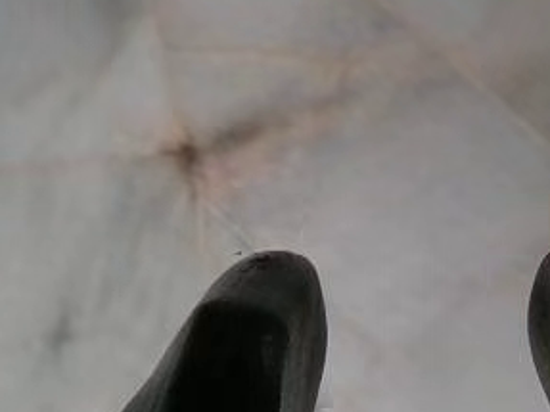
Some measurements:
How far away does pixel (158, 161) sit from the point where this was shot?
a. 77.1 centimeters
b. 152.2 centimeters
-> a
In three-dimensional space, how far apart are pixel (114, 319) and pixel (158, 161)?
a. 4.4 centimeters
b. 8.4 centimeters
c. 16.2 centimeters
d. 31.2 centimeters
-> c
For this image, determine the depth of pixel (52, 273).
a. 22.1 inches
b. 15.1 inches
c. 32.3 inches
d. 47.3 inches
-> c
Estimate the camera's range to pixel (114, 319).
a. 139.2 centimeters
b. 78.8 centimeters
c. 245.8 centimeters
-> b
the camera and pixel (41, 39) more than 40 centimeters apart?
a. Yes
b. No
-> a
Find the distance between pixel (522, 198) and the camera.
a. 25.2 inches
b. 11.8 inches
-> a
